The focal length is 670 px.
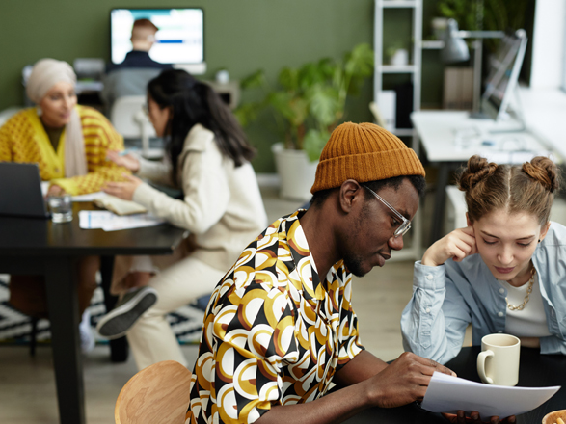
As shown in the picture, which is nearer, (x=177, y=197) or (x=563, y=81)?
(x=177, y=197)

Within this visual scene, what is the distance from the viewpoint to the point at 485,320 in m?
1.50

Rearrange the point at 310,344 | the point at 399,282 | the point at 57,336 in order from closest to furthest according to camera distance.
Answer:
the point at 310,344 → the point at 57,336 → the point at 399,282

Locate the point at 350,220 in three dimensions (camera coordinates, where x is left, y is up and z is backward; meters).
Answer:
(-0.12, -0.01, -1.19)

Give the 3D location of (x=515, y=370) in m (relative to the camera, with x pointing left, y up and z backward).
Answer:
(-0.43, -0.30, -1.24)

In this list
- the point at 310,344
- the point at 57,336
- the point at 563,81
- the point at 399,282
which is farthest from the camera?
the point at 563,81

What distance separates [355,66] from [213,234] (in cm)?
297

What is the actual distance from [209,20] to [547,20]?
257 centimetres

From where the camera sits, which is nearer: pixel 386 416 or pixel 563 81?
pixel 386 416

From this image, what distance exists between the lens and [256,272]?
1098 millimetres

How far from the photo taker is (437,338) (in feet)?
4.60

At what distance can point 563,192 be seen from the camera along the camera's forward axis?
3183mm

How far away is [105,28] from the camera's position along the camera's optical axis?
5.47 meters

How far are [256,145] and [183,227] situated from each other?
3309mm

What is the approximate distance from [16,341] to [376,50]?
3.49m

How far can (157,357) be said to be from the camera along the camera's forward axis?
2.43m

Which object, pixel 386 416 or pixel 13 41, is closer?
pixel 386 416

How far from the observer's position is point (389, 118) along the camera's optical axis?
5.27 meters

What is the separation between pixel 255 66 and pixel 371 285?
8.38 ft

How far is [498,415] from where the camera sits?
1113 mm

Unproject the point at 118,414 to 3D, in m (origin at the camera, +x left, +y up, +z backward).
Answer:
(0.29, -0.35, -1.18)

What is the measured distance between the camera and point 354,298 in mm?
3458

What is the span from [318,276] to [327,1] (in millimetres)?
4532
